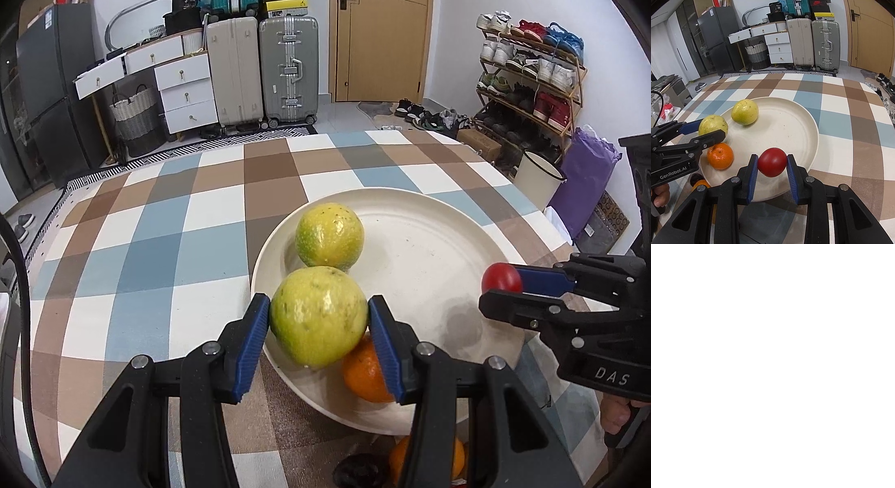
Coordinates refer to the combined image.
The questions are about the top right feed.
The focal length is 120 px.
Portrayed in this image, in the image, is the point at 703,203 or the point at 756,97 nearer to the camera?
the point at 703,203

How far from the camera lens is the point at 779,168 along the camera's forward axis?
10.6cm

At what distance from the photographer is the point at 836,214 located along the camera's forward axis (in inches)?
1.92

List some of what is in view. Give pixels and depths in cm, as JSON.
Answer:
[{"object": "small red fruit", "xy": [772, 162], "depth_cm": 10.5}]

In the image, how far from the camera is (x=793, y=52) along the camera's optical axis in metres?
1.323

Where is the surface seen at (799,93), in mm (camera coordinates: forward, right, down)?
(278, 66, -72)

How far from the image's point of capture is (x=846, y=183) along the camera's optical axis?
0.377 feet

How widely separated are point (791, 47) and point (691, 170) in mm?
1627

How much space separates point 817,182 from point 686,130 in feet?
0.653

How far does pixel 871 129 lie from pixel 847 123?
56 mm

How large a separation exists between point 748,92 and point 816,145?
0.834 feet

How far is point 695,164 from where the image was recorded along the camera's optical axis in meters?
0.095

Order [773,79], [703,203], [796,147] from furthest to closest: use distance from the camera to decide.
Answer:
[773,79], [796,147], [703,203]

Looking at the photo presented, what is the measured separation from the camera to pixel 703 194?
5.4cm

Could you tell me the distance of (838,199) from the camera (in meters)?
0.055

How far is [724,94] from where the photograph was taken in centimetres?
35.6

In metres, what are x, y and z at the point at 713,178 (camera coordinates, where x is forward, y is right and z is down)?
(0.138, -0.088, 0.081)

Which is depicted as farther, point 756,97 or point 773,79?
point 773,79
